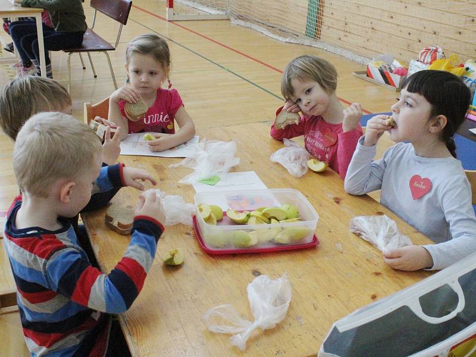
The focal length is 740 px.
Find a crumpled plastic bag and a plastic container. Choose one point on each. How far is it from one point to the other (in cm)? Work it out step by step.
Crumpled plastic bag: at (261, 309), depth ≈ 149.0 cm
Plastic container: at (263, 231), depth ≈ 168.5 cm
Gap in the image plane ≈ 14.3 cm
Depth gap = 168.5 - 149.0 = 19.5 cm
Total distance = √(gap in the image plane² + depth gap²) = √(14.3² + 19.5²) = 24.2 cm
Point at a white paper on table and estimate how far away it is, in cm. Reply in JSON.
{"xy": [240, 193], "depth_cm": 186.6}
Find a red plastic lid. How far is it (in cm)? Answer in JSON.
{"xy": [251, 250], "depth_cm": 168.0}
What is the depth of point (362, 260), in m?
1.69
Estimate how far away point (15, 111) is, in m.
1.85
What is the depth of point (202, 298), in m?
1.54
